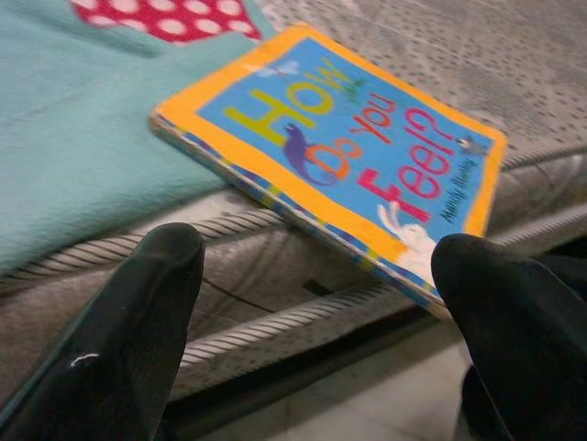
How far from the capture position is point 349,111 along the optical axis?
0.256 metres

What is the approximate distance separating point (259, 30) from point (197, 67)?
0.314 ft

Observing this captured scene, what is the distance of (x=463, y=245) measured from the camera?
9.3 centimetres

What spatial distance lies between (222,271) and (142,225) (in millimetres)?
44

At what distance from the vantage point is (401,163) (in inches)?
9.30

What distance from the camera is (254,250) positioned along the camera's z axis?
0.192 meters

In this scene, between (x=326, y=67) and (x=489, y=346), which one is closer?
(x=489, y=346)

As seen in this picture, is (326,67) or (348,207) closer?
(348,207)

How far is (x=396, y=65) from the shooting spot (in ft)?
1.164

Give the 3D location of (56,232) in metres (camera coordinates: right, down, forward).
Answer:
(-0.097, 0.005, 0.149)

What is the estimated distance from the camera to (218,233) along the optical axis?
183mm

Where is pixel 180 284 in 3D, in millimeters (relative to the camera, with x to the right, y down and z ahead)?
(-25, 14, 80)

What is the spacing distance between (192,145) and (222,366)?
137 millimetres

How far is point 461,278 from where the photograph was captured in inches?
3.50

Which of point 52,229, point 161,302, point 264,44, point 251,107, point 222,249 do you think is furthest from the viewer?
point 264,44

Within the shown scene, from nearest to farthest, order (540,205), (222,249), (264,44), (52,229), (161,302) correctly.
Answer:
1. (161,302)
2. (52,229)
3. (222,249)
4. (264,44)
5. (540,205)

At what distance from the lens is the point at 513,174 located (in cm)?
29.2

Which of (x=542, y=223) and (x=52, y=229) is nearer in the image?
(x=52, y=229)

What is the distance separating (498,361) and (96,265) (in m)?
0.152

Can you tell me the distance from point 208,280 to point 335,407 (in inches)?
18.72

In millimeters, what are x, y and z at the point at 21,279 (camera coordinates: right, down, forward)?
(-109, 24, 147)

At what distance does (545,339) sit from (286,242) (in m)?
0.146

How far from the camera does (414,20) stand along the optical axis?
432mm
